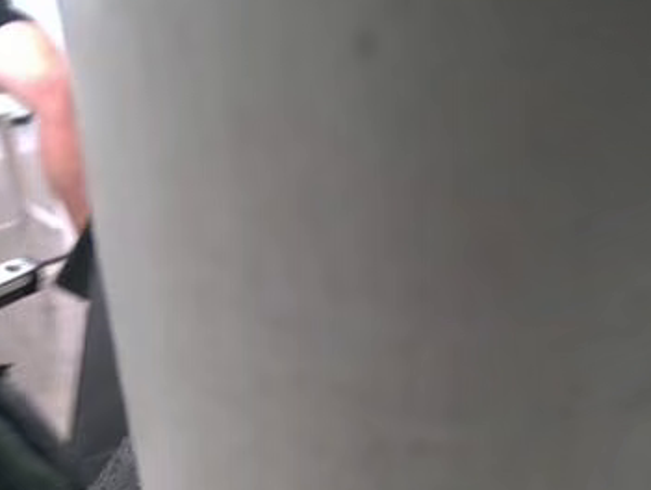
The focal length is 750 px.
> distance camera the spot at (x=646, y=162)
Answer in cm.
4.1
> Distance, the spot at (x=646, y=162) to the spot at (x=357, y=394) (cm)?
2.2
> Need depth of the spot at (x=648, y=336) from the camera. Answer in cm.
4.5
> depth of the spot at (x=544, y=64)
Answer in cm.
4.0
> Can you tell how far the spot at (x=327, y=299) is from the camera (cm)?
4.7
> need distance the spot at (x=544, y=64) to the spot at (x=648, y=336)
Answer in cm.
1.8
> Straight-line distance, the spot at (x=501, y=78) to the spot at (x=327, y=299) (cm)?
1.7
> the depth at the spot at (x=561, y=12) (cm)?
3.9
